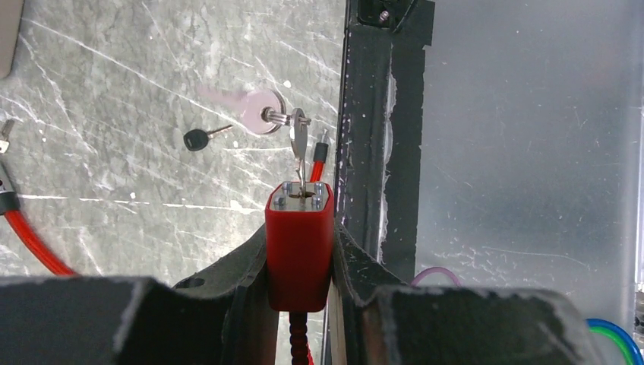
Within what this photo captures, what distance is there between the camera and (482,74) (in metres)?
0.49

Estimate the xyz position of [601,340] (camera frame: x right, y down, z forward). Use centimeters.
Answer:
(44.0, 24.4, 51.0)

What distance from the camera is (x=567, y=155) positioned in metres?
0.51

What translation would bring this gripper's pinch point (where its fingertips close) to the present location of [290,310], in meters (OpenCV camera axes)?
(-0.003, 0.018, -0.057)

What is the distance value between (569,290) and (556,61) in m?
0.36

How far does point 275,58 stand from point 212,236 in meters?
0.25

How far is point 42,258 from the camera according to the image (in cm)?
38.4

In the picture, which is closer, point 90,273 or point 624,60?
point 90,273

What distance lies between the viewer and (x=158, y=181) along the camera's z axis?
1.359 feet

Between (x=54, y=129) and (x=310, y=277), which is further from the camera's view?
(x=54, y=129)

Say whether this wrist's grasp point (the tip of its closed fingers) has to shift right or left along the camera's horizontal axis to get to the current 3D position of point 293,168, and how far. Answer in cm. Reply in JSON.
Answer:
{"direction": "left", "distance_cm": 3.1}

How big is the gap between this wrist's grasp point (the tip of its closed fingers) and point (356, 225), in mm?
311

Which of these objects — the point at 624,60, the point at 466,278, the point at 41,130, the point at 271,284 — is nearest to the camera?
the point at 271,284

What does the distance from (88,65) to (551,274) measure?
71.3 centimetres

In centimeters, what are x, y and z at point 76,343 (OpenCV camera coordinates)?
(-2.3, 1.5, 3.1)

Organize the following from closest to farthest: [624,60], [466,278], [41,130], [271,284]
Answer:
[271,284], [41,130], [466,278], [624,60]

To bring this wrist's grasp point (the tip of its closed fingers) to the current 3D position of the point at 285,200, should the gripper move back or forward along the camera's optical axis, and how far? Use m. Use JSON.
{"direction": "back", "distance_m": 0.058}

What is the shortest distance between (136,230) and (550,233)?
1.949ft

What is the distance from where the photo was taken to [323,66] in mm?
451

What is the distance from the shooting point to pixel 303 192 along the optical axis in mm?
97

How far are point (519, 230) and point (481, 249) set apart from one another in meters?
0.07

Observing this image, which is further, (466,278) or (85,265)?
(466,278)

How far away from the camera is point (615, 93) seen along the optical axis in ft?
1.74

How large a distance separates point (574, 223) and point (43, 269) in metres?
0.74

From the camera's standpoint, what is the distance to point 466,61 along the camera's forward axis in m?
0.48

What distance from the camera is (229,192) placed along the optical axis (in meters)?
0.43

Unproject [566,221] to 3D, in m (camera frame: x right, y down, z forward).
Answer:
(0.385, 0.058, 0.508)
